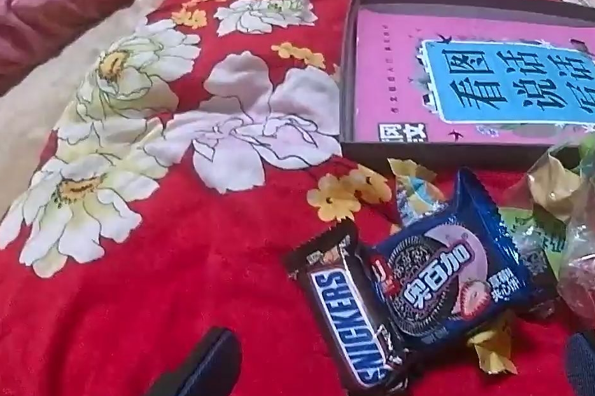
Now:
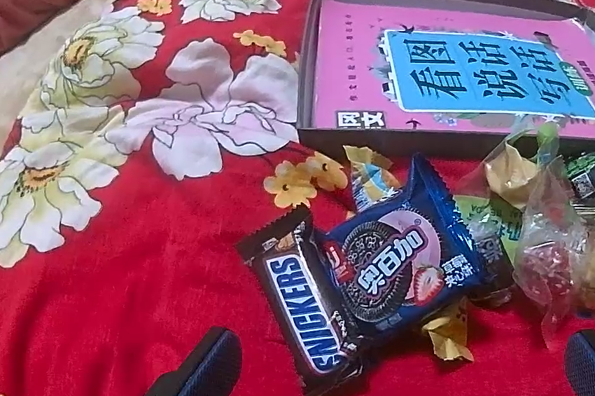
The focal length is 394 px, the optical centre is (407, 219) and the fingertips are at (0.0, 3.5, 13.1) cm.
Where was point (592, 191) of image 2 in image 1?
out of view
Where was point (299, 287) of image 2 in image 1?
[344, 301]
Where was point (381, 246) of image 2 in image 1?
[427, 261]
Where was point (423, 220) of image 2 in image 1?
[470, 234]
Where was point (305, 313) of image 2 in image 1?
[350, 327]
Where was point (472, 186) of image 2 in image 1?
[516, 198]
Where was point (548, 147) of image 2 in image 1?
[591, 158]
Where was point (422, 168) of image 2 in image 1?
[468, 181]
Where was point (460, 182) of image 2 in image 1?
[504, 194]
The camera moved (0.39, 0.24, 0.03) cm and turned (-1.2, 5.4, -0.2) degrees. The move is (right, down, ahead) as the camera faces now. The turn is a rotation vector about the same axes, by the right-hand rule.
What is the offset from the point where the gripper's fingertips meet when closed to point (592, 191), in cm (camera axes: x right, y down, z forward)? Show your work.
Same point in image 1: out of view, so can't triangulate
Depth by eye ≈ 21.3 cm
Right of the camera ≈ 10.8 cm
Down from the camera ≈ -1.6 cm
Offset = (right, down, depth) - fingertips = (10.8, -1.6, 21.3) - (0.0, 3.5, 13.1) = (10.8, -5.1, 8.2) cm
Between the fingers? no
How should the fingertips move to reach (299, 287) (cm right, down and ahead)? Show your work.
Same point in image 1: (344, 301)
Lens distortion: small
Corrected for the turn = (344, 301) rotated by (1.2, -5.4, 0.2) degrees = (305, 294)
Disparity in y = 294 - 287 = 7 px, too small to triangulate
Depth by eye ≈ 16.0 cm
Right of the camera ≈ -4.6 cm
Down from the camera ≈ 2.9 cm
Offset = (right, down, depth) - fingertips = (-4.6, 2.9, 16.0) - (0.0, 3.5, 13.1) = (-4.6, -0.6, 2.9) cm
Between the fingers? no
